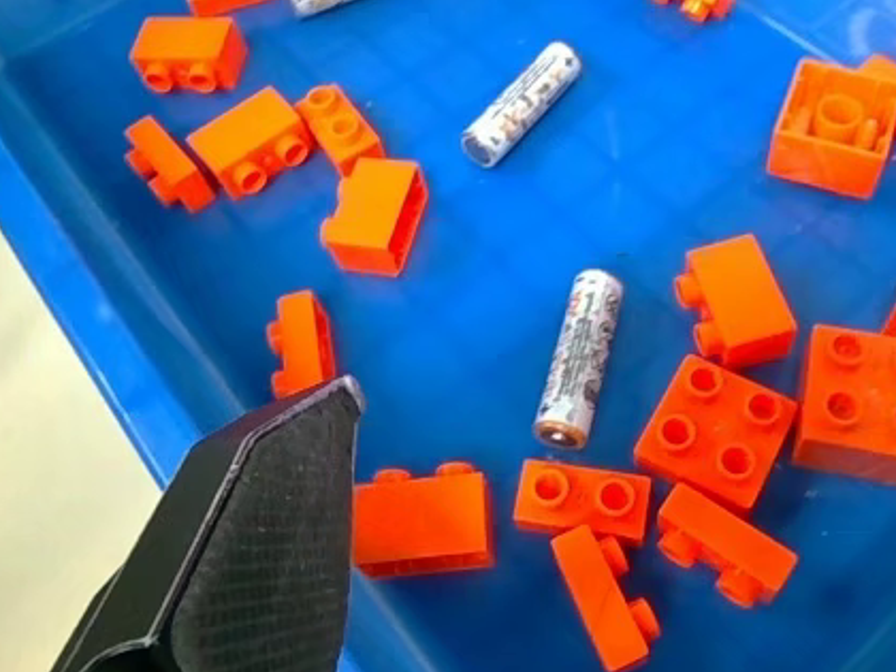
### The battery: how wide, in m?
0.013 metres.

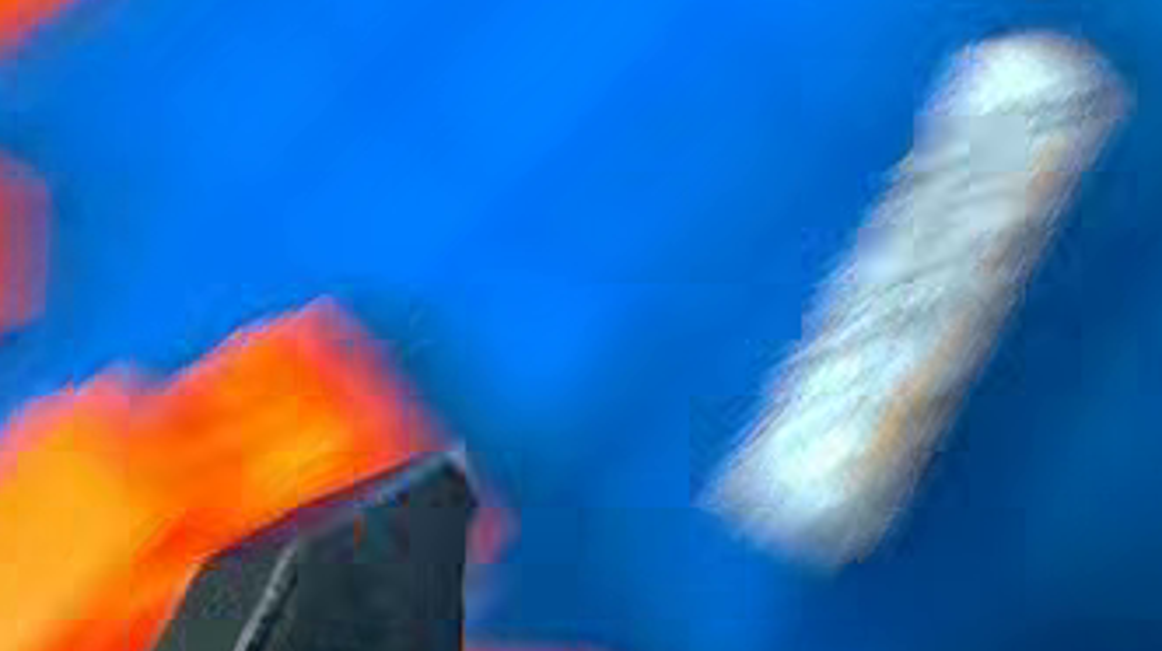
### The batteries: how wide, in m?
0.020 metres.

